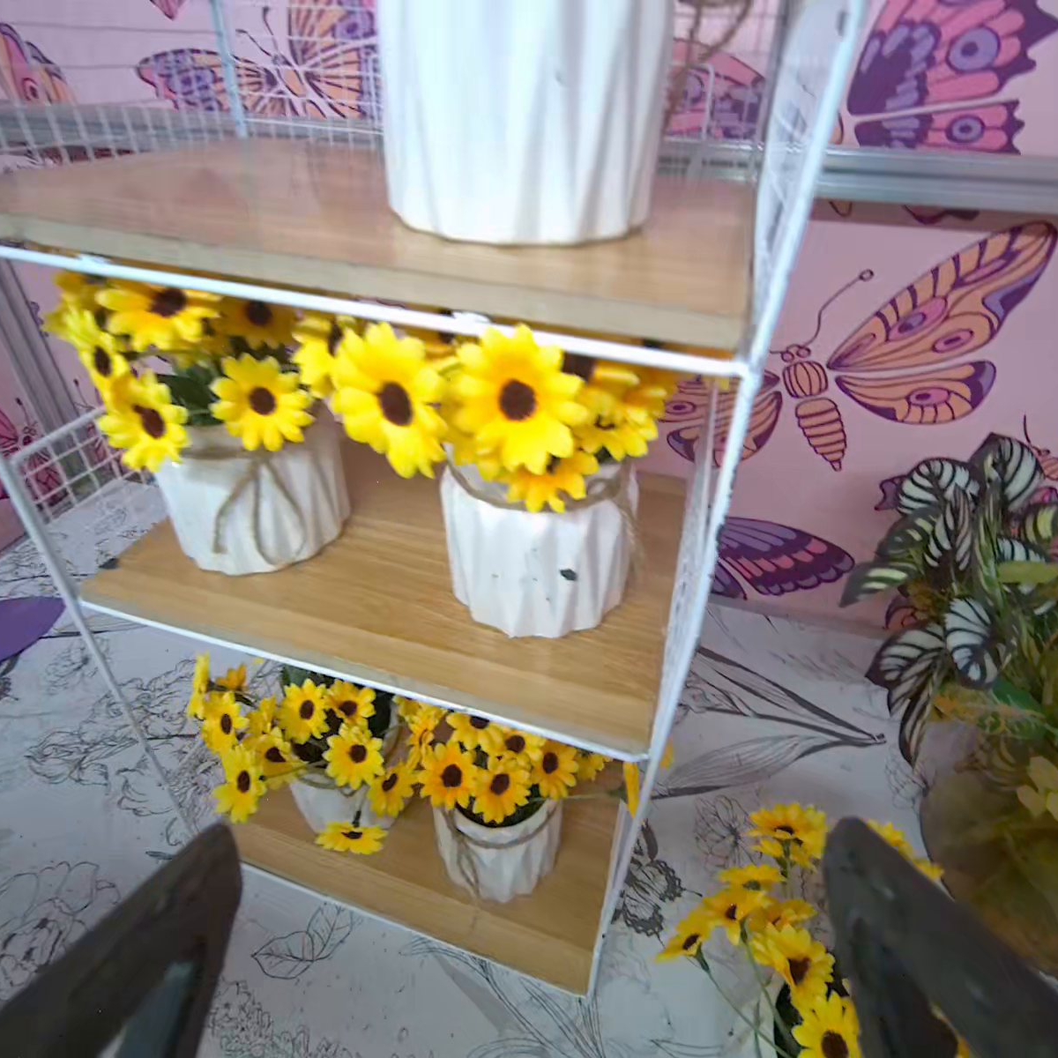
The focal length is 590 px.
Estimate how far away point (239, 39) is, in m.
0.52
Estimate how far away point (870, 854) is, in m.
0.09
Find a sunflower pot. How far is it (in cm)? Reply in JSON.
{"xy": [525, 85], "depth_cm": 15.5}
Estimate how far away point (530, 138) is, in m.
0.16
